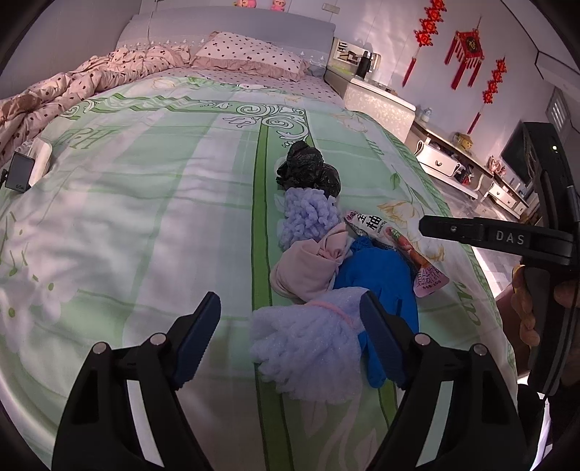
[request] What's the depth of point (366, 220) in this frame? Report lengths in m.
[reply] 0.233 m
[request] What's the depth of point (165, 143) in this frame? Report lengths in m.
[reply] 0.289 m
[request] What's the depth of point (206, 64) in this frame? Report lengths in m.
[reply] 1.059 m
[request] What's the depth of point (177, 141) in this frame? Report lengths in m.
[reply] 0.298 m
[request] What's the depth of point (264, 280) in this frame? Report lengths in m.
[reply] 0.182 m
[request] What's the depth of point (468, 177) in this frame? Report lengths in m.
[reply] 1.972 m
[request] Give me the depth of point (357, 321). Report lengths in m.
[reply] 0.124 m
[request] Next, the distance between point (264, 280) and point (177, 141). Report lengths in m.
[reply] 0.269 m
